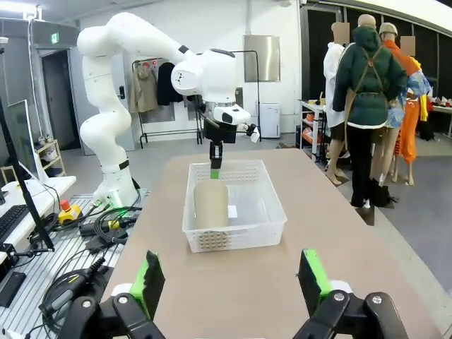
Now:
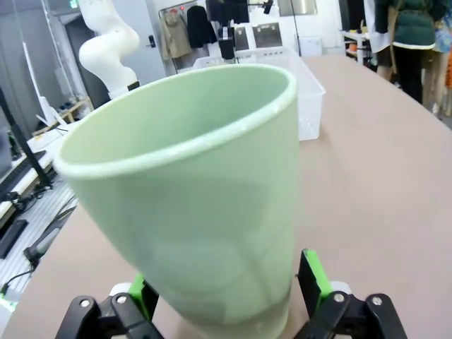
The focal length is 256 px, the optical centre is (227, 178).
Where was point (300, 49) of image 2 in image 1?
[259, 115]
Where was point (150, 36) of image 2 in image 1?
[121, 87]
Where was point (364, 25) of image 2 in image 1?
[323, 97]
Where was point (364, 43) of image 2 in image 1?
[320, 115]
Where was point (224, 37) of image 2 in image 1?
[216, 156]
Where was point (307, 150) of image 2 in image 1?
[272, 253]
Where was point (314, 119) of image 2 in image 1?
[278, 234]
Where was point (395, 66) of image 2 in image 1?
[346, 143]
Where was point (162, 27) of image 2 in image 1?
[133, 80]
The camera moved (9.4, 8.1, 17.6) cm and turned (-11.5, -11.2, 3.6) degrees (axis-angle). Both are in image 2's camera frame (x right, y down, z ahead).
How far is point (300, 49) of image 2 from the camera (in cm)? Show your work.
Match in image 1: (259, 115)
Lens distortion: too large to triangulate
Depth ≈ 339.2 cm
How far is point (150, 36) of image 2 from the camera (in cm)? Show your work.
Match in image 1: (121, 87)
Lens distortion: too large to triangulate
Depth ≈ 327.9 cm
